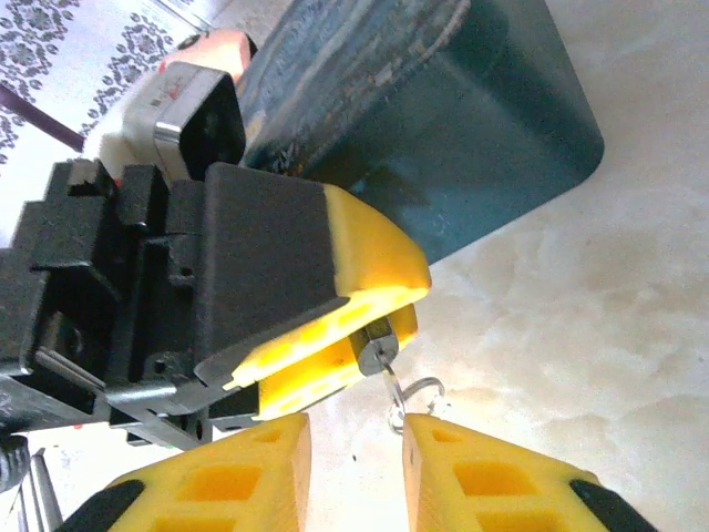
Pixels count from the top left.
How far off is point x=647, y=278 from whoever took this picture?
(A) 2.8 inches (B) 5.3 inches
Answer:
(B) 5.3 inches
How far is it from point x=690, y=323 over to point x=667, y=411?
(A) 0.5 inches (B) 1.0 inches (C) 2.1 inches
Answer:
(B) 1.0 inches
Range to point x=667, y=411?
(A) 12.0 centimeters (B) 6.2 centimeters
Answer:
(A) 12.0 centimeters
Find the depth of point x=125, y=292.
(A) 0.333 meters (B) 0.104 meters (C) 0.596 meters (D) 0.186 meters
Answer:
(B) 0.104 meters
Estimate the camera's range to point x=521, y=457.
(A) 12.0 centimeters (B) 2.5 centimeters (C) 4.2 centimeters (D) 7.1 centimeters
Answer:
(D) 7.1 centimeters
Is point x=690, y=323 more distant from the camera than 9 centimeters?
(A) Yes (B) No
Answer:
(A) Yes
